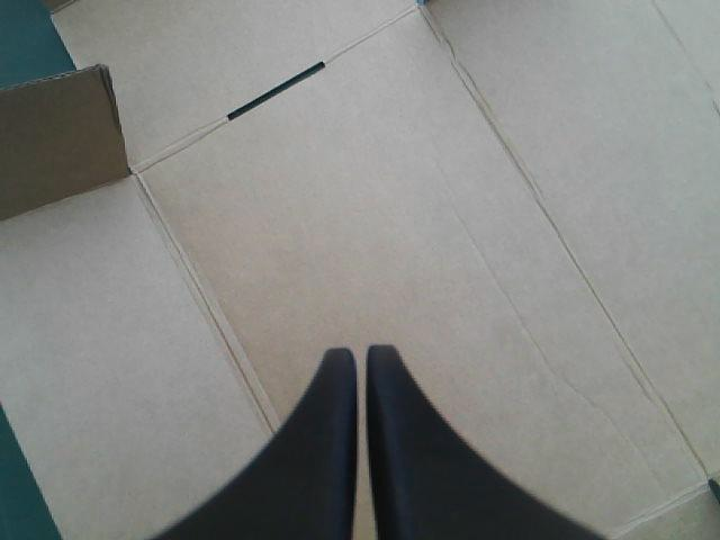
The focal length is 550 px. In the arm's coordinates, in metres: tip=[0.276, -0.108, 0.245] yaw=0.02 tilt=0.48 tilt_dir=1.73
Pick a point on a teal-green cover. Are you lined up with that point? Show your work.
Teal-green cover: pixel (34, 53)
Spot straight below the gripper: (383, 336)
Error right in the picture ≈ -0.197 m
Error up in the picture ≈ 0.167 m
Picture right, in the arm's axes = (cos(yaw), sin(yaw)) = (cos(0.02), sin(0.02)) = (1.000, 0.020)
Picture up, in the arm's axes = (-sin(yaw), cos(yaw)) = (-0.020, 1.000)
Move = error right × picture right + error up × picture up = -0.197 × (1.000, 0.020) + 0.167 × (-0.020, 1.000) = (-0.200, 0.163) m
Goal = tip + move = (0.276, -0.108) + (-0.200, 0.163) = (0.076, 0.055) m
Length of the move = √((-0.200)² + 0.163²) = 0.258 m
Lined up (within 0.02 m)? 0.258 ≥ 0.02, so no
